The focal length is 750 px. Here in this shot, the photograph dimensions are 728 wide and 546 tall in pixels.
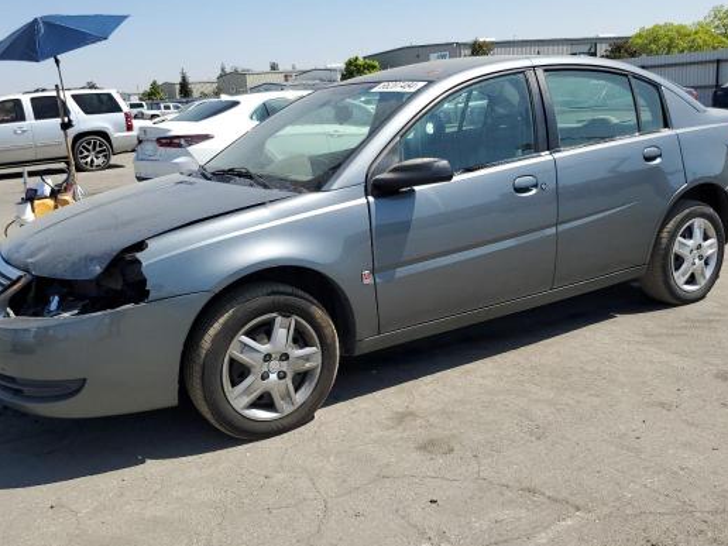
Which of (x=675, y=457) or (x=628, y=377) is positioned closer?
(x=675, y=457)

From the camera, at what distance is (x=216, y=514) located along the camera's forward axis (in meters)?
2.93

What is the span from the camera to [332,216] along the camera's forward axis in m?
3.53

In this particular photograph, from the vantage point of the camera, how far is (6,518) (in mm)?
2967

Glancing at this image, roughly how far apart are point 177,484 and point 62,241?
124 centimetres

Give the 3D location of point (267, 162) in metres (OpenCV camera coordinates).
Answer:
(-0.54, -0.62, 4.21)

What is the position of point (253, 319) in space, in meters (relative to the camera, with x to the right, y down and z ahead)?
(-0.49, 0.21, 3.34)

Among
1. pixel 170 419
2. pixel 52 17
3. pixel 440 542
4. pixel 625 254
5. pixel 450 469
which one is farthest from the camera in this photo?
pixel 52 17

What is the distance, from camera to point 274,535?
277 centimetres

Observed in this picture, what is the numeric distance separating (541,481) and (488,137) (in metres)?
1.89

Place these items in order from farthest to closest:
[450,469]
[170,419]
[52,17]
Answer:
[52,17], [170,419], [450,469]

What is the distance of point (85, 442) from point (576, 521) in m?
2.25

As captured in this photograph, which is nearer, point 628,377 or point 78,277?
point 78,277

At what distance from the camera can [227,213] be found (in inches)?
135

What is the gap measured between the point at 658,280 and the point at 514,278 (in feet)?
4.31

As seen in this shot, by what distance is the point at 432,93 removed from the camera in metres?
3.92

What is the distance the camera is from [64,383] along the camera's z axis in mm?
3164

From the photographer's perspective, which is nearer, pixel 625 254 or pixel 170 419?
pixel 170 419

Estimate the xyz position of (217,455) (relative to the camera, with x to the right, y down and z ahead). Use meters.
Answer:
(-0.66, 0.82, 3.40)

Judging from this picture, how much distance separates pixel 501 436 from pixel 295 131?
2121 millimetres

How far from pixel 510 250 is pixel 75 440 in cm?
239

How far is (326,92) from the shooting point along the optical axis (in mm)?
4756

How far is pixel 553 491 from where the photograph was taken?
2956mm
